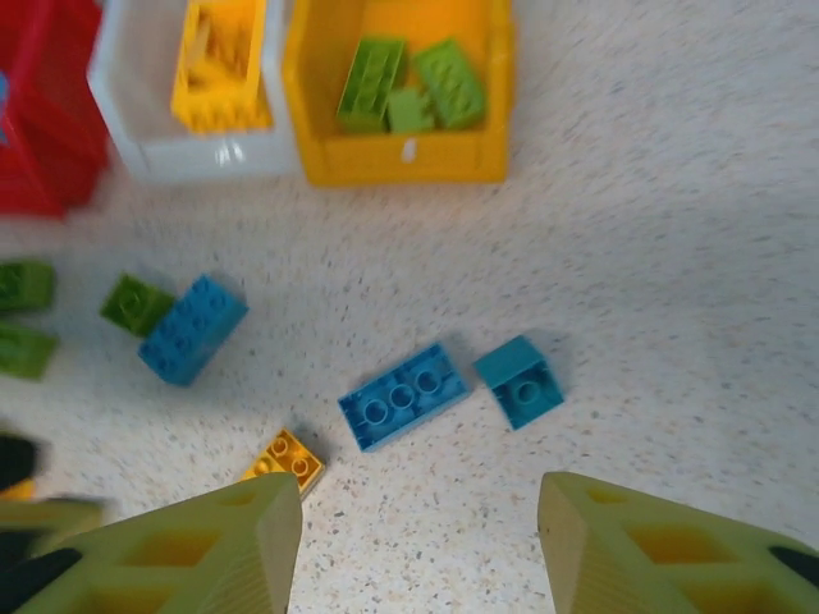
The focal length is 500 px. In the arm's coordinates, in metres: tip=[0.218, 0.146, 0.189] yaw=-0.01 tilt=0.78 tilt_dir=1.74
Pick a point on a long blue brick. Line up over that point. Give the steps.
Long blue brick: at (403, 395)
Spot straight below the gripper: (478, 480)
Gap right in the picture ≈ -0.037 m
Gap up in the picture ≈ 0.044 m
Picture right, in the arm's axes = (cos(yaw), sin(yaw)) = (cos(-0.01), sin(-0.01)) = (1.000, -0.010)
Picture up, in the arm's axes = (-sin(yaw), cos(yaw)) = (0.010, 1.000)
Move = gap right * picture right + gap up * picture up = -0.037 * (1.000, -0.010) + 0.044 * (0.010, 1.000) = (-0.037, 0.044) m
Target = tip + move = (0.218, 0.146) + (-0.037, 0.044) = (0.181, 0.190) m
Distance to move = sqrt((-0.037)^2 + 0.044^2) = 0.057 m
Already lined up (within 0.02 m)? 0.057 >= 0.02, so no
